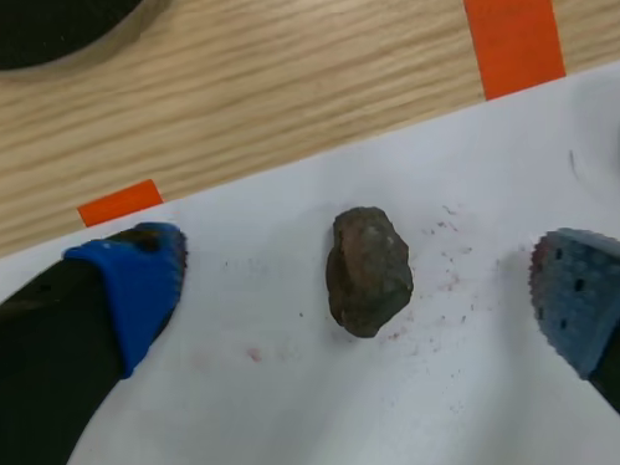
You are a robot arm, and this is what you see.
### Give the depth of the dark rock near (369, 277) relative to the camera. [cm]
about 10 cm

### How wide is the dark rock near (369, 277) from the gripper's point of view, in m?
about 0.02 m

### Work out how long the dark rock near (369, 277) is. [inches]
about 1 in

